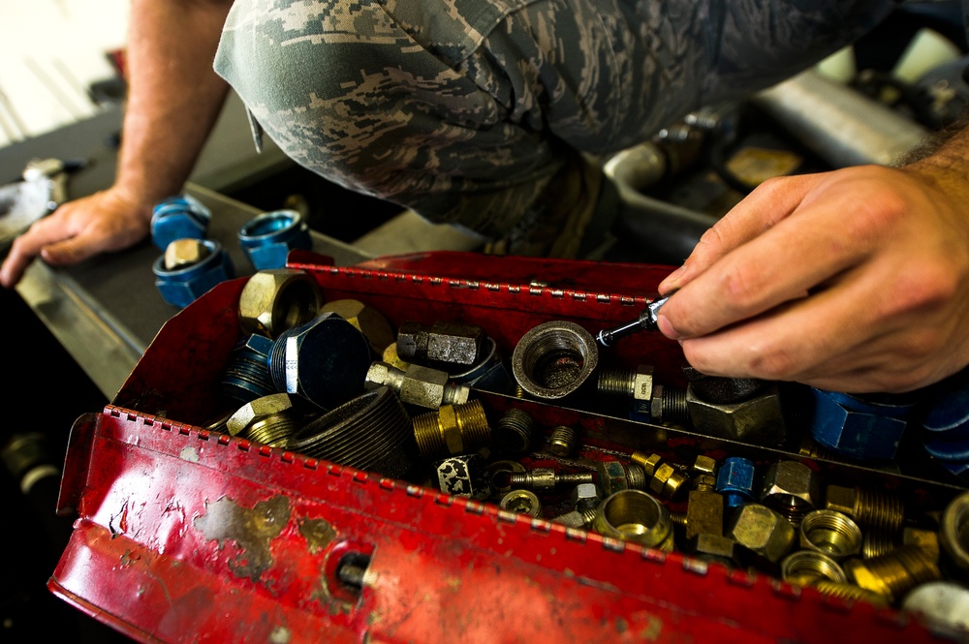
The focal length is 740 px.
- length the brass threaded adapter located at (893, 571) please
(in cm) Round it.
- At its longest, the brass threaded adapter located at (893, 571) measures roughly 4 cm.
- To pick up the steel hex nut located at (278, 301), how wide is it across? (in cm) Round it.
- The steel hex nut located at (278, 301) measures 5 cm across.
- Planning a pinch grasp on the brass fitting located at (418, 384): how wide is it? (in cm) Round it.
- Width-wise, the brass fitting located at (418, 384) comes in at 2 cm.
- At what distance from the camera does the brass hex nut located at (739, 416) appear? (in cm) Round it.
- Seen from the camera, the brass hex nut located at (739, 416) lies at a depth of 36 cm.
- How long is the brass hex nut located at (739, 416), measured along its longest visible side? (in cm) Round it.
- In real life, the brass hex nut located at (739, 416) is about 5 cm long.
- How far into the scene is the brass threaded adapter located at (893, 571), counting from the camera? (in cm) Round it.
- Measured from the camera, the brass threaded adapter located at (893, 571) is 30 cm away.
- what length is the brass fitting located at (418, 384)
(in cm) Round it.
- End to end, the brass fitting located at (418, 384) spans about 6 cm.
